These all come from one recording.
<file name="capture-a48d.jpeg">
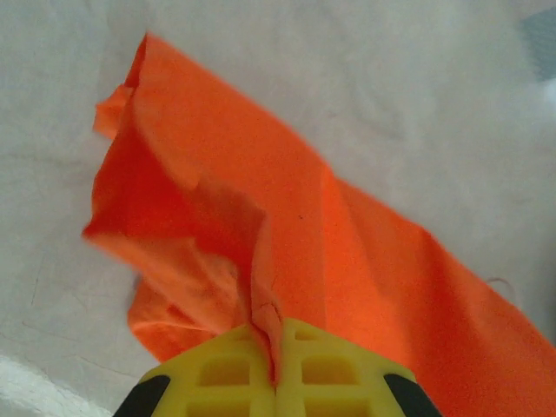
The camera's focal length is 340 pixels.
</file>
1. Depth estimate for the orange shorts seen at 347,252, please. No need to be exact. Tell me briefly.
Roughly 28 centimeters from the viewpoint.
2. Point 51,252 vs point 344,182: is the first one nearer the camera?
yep
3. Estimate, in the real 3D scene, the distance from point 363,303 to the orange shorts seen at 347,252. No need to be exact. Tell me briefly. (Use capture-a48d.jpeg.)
Straight line: 4 centimeters.
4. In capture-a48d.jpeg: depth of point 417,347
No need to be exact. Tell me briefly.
Somewhere near 28 centimeters.
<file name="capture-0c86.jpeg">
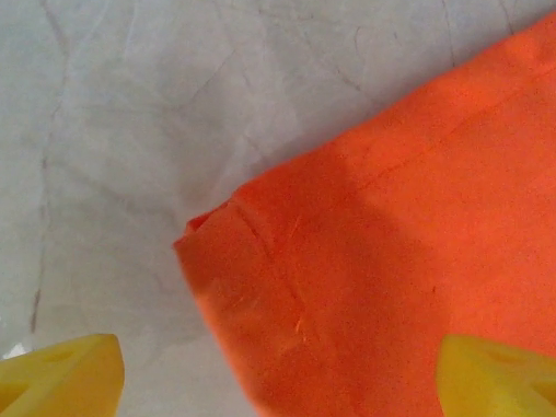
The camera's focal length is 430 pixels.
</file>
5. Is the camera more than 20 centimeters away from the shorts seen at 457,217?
nope
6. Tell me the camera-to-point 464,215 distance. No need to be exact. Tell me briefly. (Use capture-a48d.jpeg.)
38 centimeters, roughly.
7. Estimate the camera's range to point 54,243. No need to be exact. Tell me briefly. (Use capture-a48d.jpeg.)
That's 21 centimeters.
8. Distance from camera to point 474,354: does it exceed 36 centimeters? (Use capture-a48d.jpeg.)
nope
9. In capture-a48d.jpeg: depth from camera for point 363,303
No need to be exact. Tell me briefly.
Close to 27 centimeters.
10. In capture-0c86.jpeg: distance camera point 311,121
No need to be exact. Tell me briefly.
11 centimeters or so.
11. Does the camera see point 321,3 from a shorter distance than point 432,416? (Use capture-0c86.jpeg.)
yep
